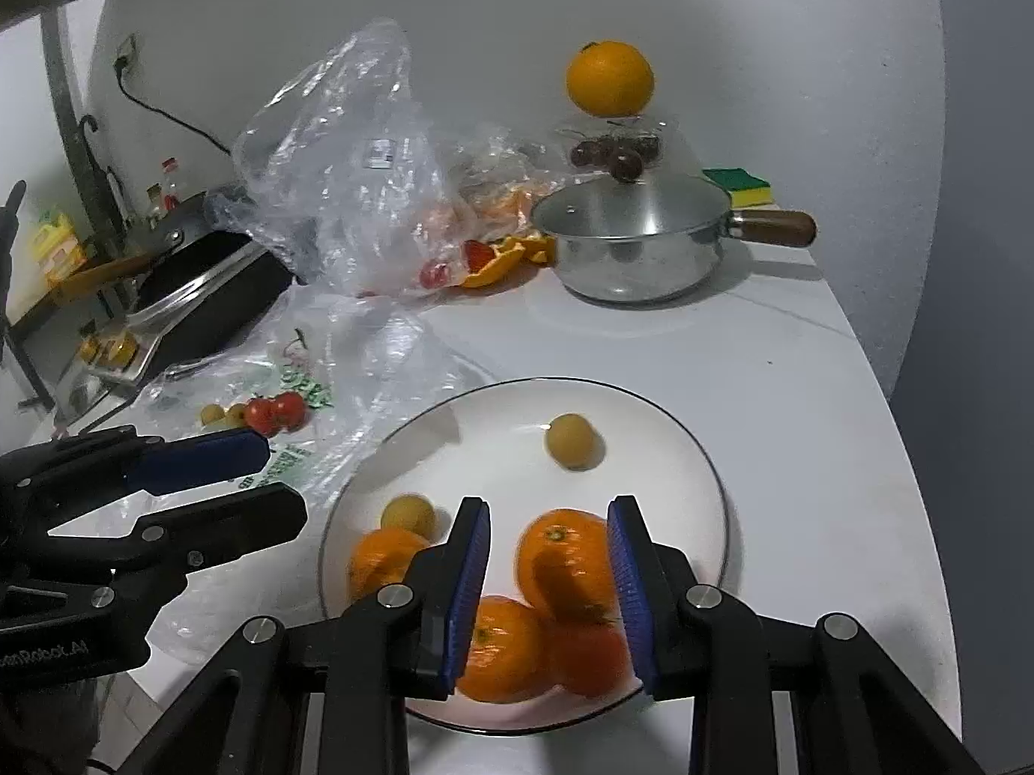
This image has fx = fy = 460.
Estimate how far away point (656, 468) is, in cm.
21.0
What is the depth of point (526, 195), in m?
0.45
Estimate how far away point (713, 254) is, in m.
0.32
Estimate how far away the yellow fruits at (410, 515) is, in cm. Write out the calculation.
Real size ~ 2.6 cm
Opposite edges: (384, 507), (437, 523)
Size in the image = sqrt((437 - 384)**2 + (523 - 507)**2) = 55 px
Distance from the camera = focal length * real size / size in the image = 460 * 2.6 / 55 = 21.7 cm
